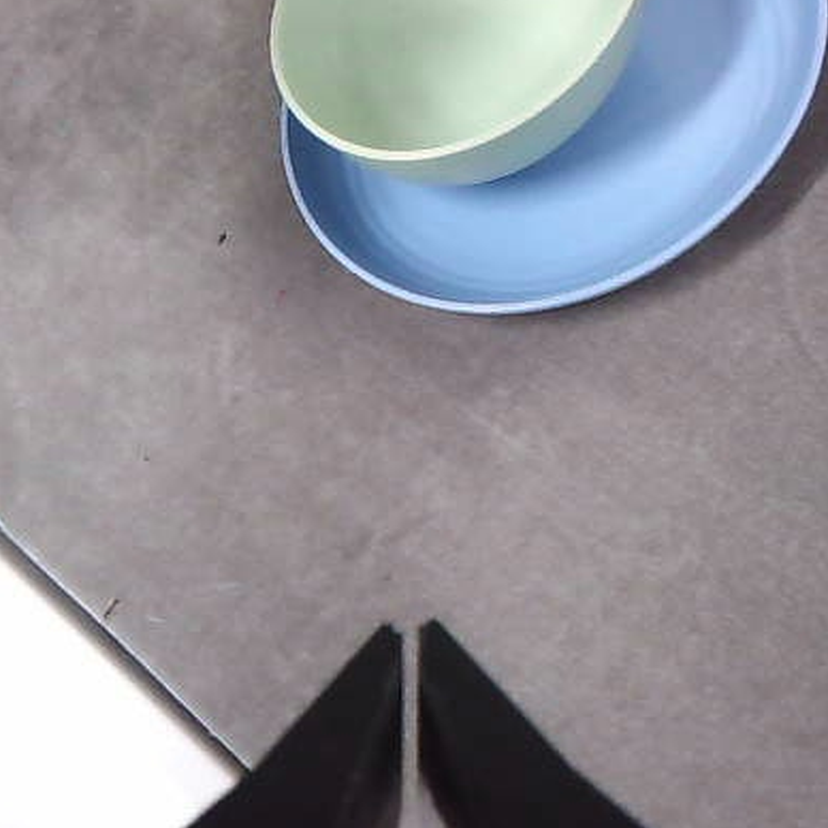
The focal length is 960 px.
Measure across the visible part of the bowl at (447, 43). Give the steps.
Actual size ≈ 13.0 cm
Edge pixels: (272, 49), (630, 49)
Size in the image = 630 - 272 = 358 px
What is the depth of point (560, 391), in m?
0.334
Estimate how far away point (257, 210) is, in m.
0.407
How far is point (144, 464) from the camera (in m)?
0.387
